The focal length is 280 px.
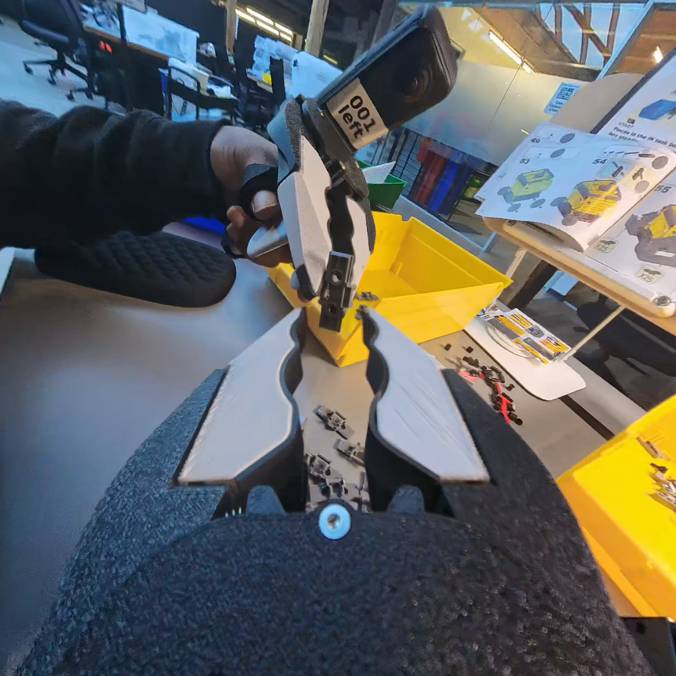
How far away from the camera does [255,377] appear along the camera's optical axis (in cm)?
9.0

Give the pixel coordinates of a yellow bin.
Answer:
[420,292]

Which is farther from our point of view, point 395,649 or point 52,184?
point 52,184

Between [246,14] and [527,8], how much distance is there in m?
4.440

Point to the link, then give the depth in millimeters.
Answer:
(335, 292), 136 millimeters

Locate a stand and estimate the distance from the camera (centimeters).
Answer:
(611, 273), 32.9 centimeters

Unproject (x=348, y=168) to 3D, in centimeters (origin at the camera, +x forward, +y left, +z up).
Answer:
(19.8, -0.7, 11.8)

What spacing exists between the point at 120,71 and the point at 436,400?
3336mm

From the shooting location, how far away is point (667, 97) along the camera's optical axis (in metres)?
0.343

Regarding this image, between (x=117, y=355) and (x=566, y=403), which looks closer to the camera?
(x=117, y=355)

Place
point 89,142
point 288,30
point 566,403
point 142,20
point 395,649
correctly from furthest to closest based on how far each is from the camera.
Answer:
point 288,30, point 142,20, point 566,403, point 89,142, point 395,649

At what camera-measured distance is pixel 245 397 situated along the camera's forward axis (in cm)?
8.3

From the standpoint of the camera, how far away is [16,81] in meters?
2.932

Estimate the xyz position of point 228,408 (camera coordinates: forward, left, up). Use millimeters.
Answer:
(79, 31, -20)

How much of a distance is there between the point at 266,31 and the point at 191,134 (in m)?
7.112

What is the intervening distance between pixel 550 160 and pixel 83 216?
551 mm

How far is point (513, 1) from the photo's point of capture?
3.280m

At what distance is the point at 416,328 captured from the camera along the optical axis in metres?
0.349

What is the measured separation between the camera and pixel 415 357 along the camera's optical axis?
0.099 m

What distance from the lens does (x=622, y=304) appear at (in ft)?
1.115
